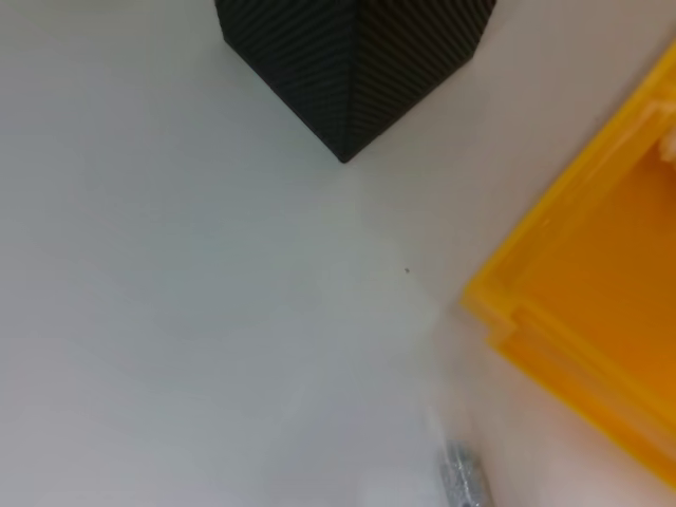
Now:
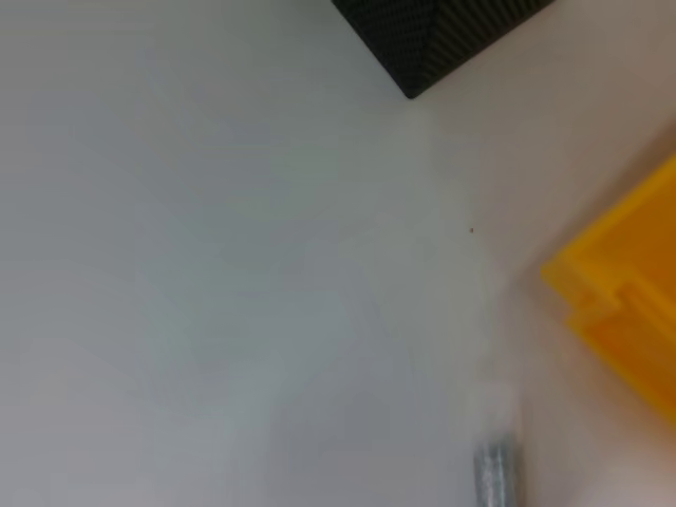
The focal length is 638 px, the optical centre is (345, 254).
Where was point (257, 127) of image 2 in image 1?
[213, 193]
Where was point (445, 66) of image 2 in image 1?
[372, 129]
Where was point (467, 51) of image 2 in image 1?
[390, 115]
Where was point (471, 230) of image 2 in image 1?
[407, 269]
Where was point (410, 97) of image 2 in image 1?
[343, 161]
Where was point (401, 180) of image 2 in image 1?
[343, 229]
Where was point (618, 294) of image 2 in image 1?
[513, 316]
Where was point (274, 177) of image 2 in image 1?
[231, 236]
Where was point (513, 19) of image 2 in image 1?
[428, 85]
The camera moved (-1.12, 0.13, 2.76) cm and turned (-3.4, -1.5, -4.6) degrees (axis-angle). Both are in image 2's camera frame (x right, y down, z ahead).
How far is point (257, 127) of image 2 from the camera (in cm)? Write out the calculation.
In image 1: (213, 193)
Lens distortion: small
Corrected for the turn = (213, 193) rotated by (3.4, 1.5, 4.6) degrees = (236, 145)
Parallax in x = 236 − 257 = -21 px
Pixels from centre = 236 − 345 = -109 px
Depth = (focal length × move right − pixels from centre × move ahead) ÷ parallax = (638 × (-1.12) − (-109) × 2.76) ÷ (-21) = (-714.56 − (-300.84)) ÷ (-21) = -413.72 ÷ (-21) = 19.7 cm
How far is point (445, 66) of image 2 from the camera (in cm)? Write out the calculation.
In image 1: (372, 129)
Lens distortion: small
Corrected for the turn = (372, 129) rotated by (3.4, 1.5, 4.6) degrees = (401, 92)
Parallax in x = 401 − 445 = -44 px
Pixels from centre = 401 − 345 = 56 px
Depth = (focal length × move right − pixels from centre × move ahead) ÷ parallax = (638 × (-1.12) − 56 × 2.76) ÷ (-44) = (-714.56 − 154.56) ÷ (-44) = -869.12 ÷ (-44) = 19.8 cm
